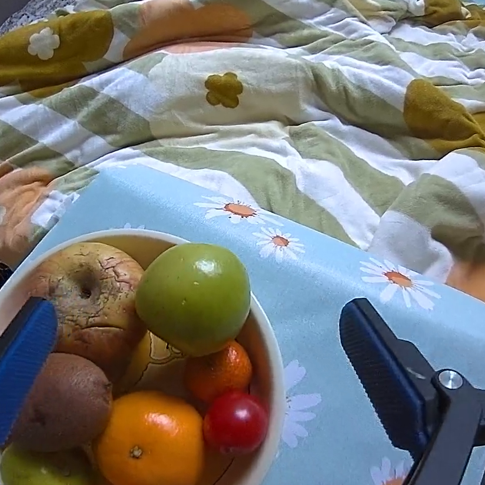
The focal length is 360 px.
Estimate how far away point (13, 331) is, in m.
0.088
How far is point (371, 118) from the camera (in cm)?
49.3
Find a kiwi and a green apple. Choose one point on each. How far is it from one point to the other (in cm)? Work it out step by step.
Kiwi: at (65, 413), depth ≈ 12.6 cm
Green apple: at (192, 294), depth ≈ 15.2 cm
Difference across the image ≈ 7.2 cm
Depth difference = 15.2 - 12.6 = 2.6 cm
Distance = √(difference across the image² + depth difference²) = √(7.2² + 2.6²) = 7.7 cm
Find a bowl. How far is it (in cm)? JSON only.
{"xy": [235, 479], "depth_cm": 13.4}
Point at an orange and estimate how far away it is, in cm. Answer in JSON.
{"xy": [150, 448], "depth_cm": 12.9}
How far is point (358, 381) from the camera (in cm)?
17.0
